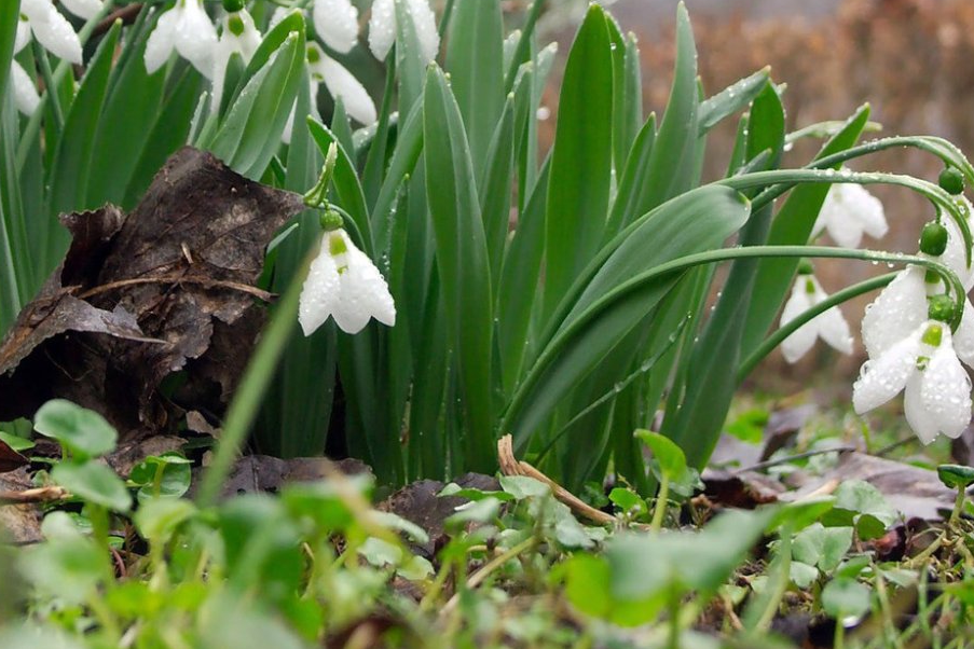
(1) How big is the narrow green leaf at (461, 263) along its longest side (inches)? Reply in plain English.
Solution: Approximately 4.7 inches.
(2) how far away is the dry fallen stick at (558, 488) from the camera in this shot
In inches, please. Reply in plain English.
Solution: About 20.6 inches from the camera.
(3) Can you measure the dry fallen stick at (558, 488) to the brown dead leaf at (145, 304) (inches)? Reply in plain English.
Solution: It's about 5.3 inches.
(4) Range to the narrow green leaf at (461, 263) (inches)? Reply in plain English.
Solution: Depth: 21.6 inches.
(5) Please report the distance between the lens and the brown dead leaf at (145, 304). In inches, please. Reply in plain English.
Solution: It's about 22.0 inches away.
